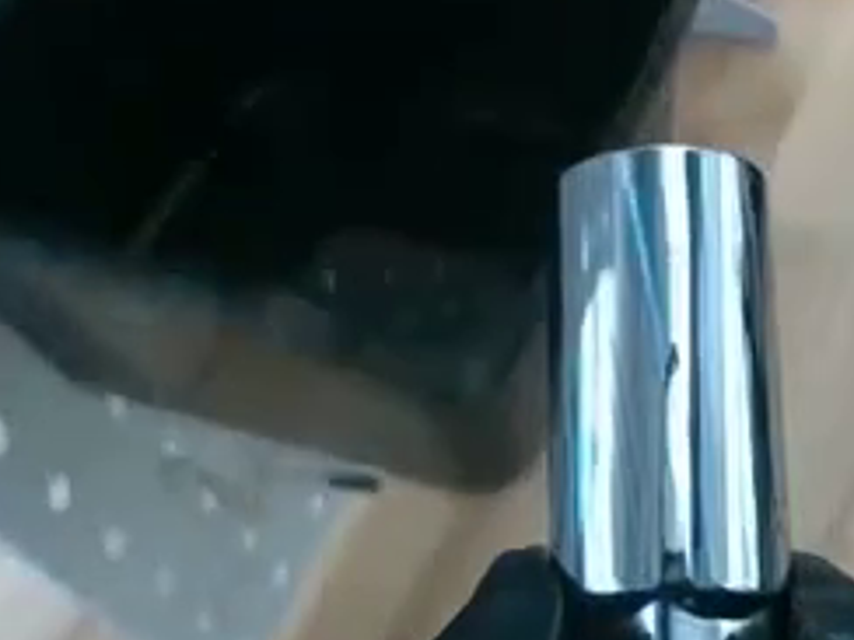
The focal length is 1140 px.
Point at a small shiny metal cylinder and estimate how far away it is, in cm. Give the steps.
Location: (666, 463)
Endpoints: (668, 148), (668, 585)
Apparent size = 585 - 148 = 437 px
Real size ~ 4.1 cm
Depth = focal length * real size / apparent size = 1140 * 4.1 / 437 = 10.7 cm
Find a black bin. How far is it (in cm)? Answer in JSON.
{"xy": [229, 134], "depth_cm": 22.3}
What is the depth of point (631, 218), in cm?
10.7
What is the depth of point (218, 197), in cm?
21.9
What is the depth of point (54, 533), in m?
0.227
